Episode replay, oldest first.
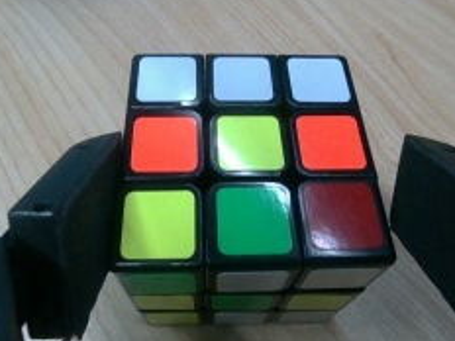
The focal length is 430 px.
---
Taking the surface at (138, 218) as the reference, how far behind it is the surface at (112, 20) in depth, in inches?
About 4.4 in

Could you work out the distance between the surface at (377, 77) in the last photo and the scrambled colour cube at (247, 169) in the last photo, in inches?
About 4.8 in

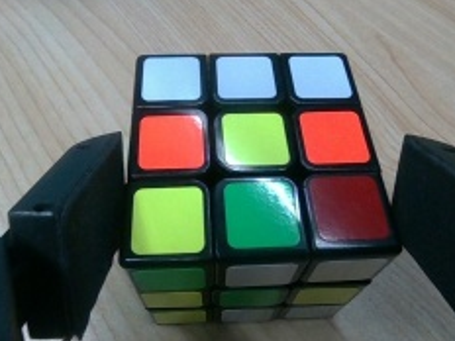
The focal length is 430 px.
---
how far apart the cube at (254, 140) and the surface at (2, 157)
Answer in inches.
About 4.4 in

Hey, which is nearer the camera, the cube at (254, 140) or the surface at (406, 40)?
The cube at (254, 140)

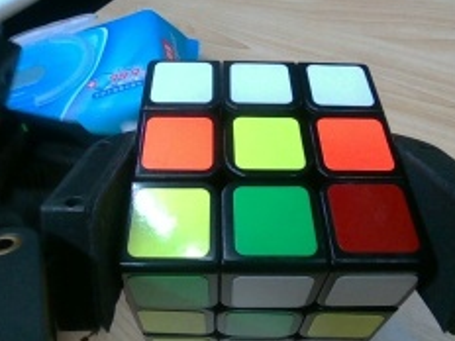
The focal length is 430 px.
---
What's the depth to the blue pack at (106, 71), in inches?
About 10.9 in

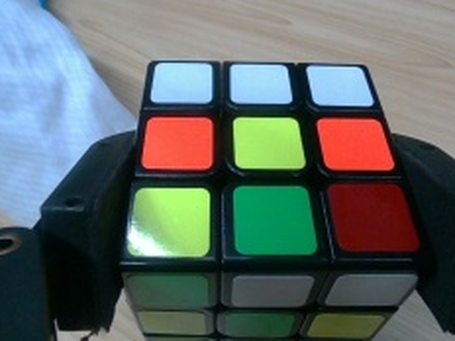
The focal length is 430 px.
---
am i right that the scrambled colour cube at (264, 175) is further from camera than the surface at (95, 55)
No

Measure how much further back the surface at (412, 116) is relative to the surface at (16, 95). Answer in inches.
About 1.3 in

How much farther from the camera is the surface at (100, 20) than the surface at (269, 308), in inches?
About 8.8 in

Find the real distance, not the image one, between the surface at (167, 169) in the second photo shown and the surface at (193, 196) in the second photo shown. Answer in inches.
About 0.3 in

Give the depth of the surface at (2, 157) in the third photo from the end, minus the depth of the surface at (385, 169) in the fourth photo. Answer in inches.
3.1 in

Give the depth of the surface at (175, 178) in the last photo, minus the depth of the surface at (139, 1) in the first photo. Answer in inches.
-5.0 in

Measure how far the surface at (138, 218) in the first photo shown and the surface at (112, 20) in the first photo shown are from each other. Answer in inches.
About 5.6 in

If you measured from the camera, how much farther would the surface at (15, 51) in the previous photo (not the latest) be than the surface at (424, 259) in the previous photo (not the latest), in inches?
About 2.7 in

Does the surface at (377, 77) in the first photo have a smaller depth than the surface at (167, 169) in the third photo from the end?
No

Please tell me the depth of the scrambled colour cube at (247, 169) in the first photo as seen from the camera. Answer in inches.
About 3.3 in

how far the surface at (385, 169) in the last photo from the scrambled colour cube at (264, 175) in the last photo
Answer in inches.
About 0.9 in

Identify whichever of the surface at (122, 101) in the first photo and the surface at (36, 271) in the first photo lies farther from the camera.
The surface at (122, 101) in the first photo

